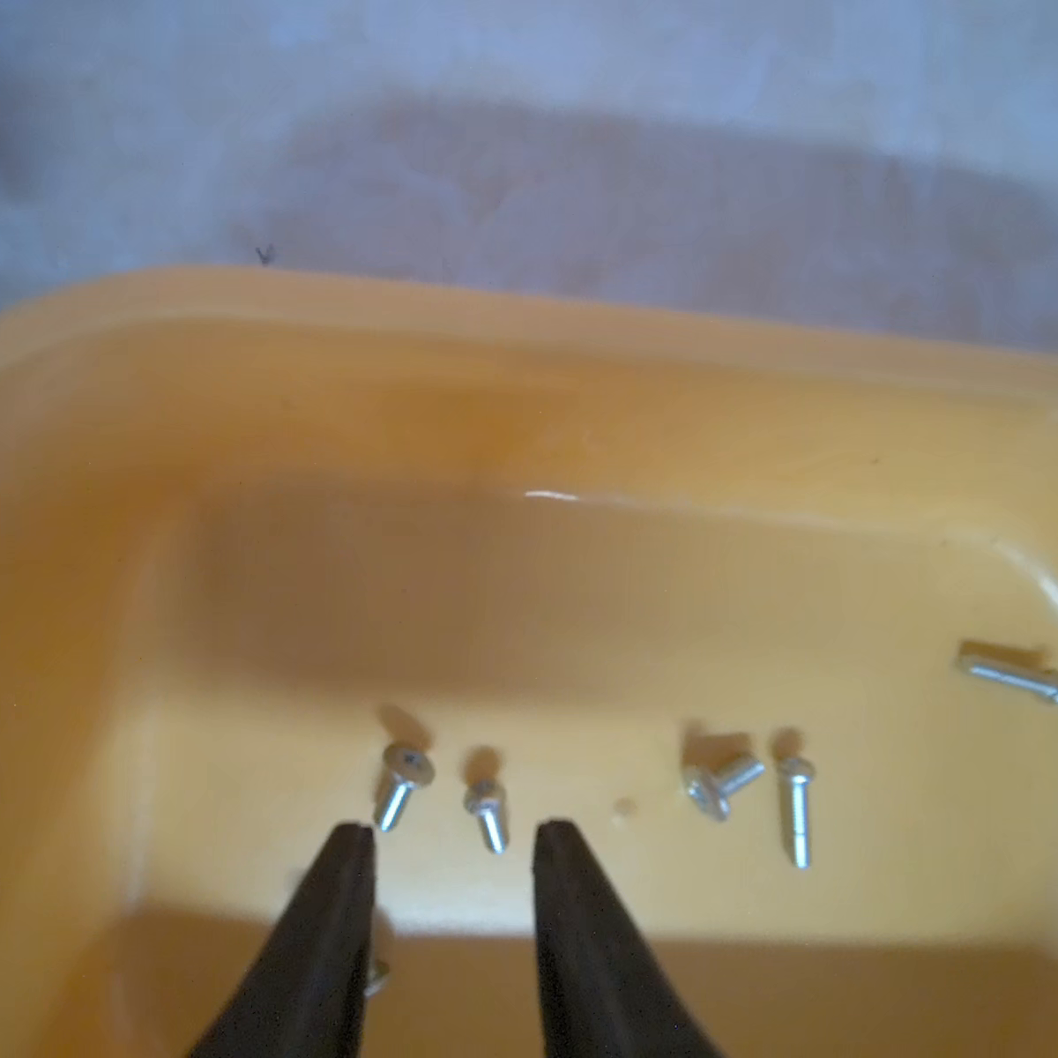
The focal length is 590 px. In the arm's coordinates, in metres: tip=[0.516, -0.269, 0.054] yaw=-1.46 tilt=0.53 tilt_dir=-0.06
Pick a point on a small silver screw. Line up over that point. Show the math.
Small silver screw: pixel (481, 802)
Spot straight below the gripper: (431, 779)
Error right in the picture ≈ 0.011 m
Error up in the picture ≈ -0.004 m
Picture right, in the arm's axes = (cos(yaw), sin(yaw)) = (cos(-1.46), sin(-1.46)) = (0.111, -0.994)
Picture up, in the arm's axes = (-sin(yaw), cos(yaw)) = (0.994, 0.111)
Move = error right × picture right + error up × picture up = 0.011 × (0.111, -0.994) + (-0.004) × (0.994, 0.111) = (-0.003, -0.011) m
Target = tip + move = (0.516, -0.269) + (-0.003, -0.011) = (0.513, -0.280) m
Distance to move = √((-0.003)² + (-0.011)²) = 0.011 m
Lined up already (within 0.02 m)? 0.011 < 0.02, so yes
